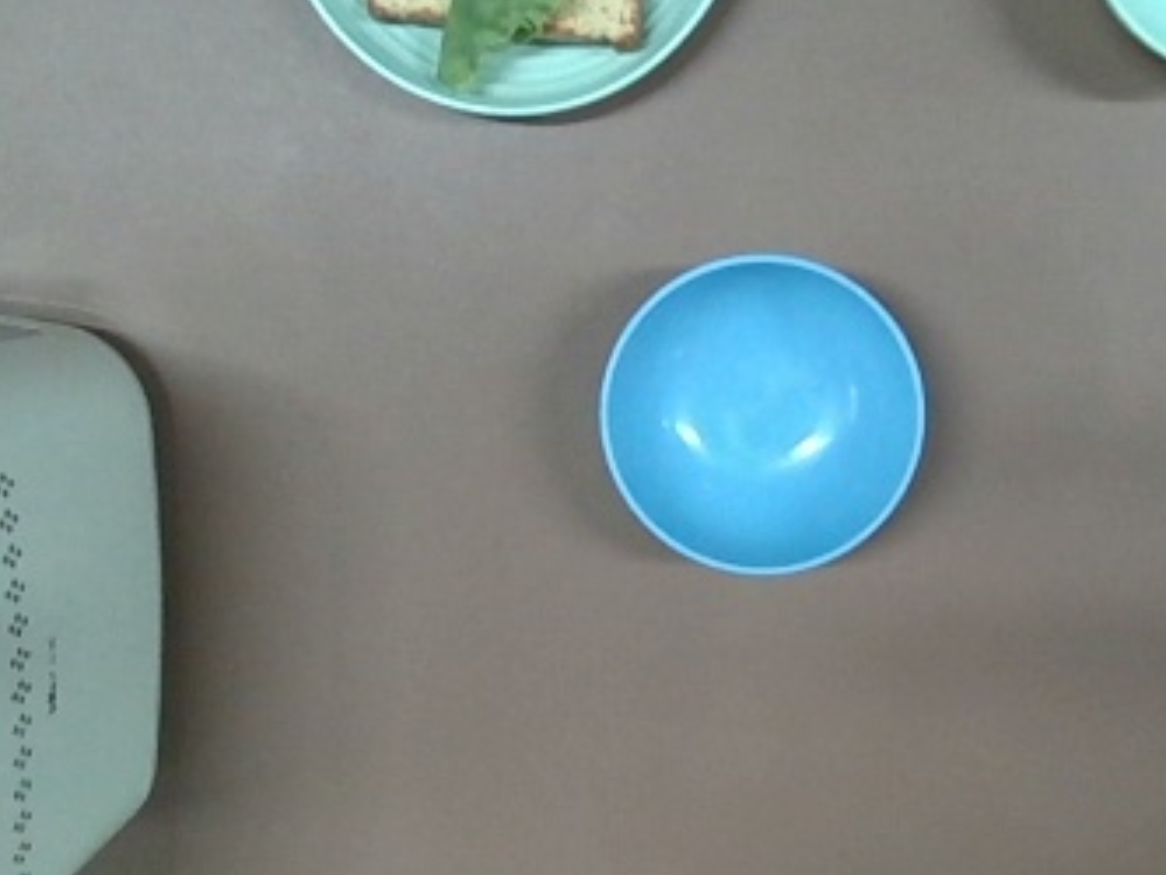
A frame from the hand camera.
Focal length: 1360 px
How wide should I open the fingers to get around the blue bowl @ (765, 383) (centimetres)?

13.7

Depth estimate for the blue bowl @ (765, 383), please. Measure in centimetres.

61.1

